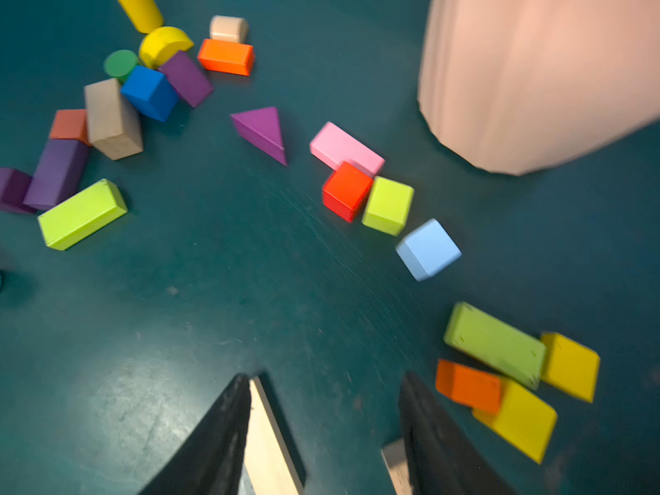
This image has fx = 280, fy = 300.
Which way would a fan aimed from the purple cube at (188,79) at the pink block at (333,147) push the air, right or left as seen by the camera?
Right
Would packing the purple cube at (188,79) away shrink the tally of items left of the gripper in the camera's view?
Yes
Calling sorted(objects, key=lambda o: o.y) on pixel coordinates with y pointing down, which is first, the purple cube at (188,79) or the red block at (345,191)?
The purple cube
